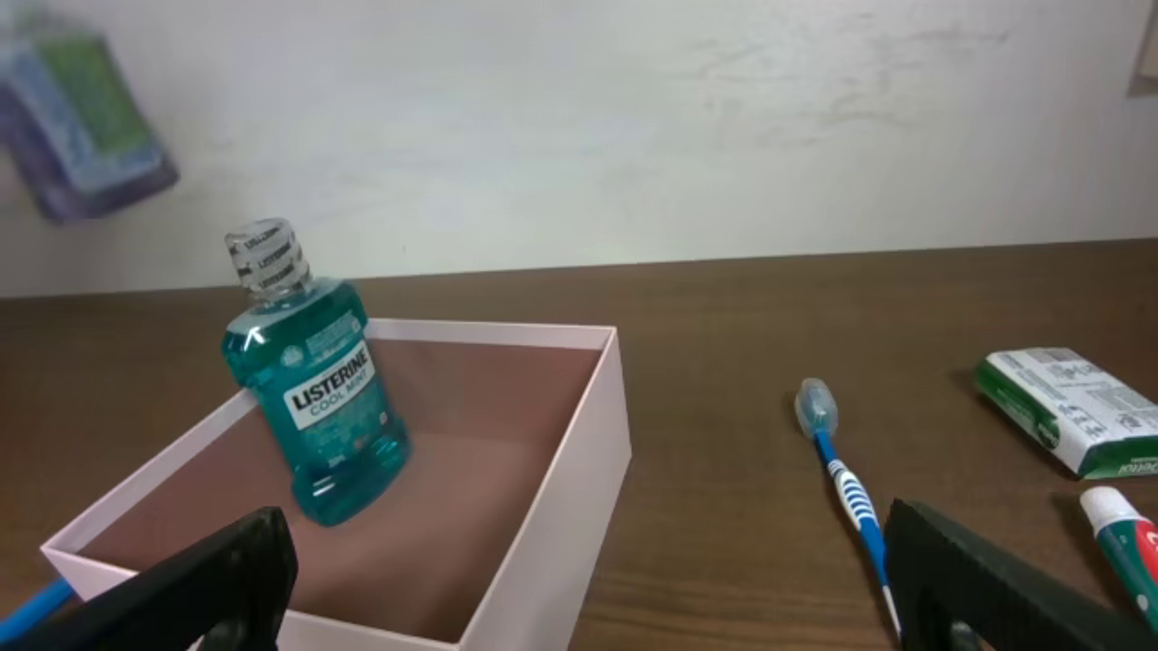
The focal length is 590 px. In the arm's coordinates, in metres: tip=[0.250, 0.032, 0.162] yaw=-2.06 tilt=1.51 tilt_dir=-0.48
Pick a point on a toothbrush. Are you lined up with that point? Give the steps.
Toothbrush: pixel (842, 480)
Going straight down, the gripper lands: below the picture
Error right in the picture: about 0.122 m
Error up in the picture: about 0.168 m
Picture right, in the arm's axes = (cos(yaw), sin(yaw)) = (cos(-2.06), sin(-2.06)) = (-0.470, -0.883)
Picture up, in the arm's axes = (-sin(yaw), cos(yaw)) = (0.883, -0.470)
Move = error right * picture right + error up * picture up = 0.122 * (-0.470, -0.883) + 0.168 * (0.883, -0.470) = (0.091, -0.187) m
New position = tip + move = (0.250, 0.032) + (0.091, -0.187) = (0.341, -0.155) m
Distance to move = sqrt(0.091^2 + (-0.187)^2) = 0.208 m
Lined up (within 0.02 m)? 0.208 >= 0.02, so no
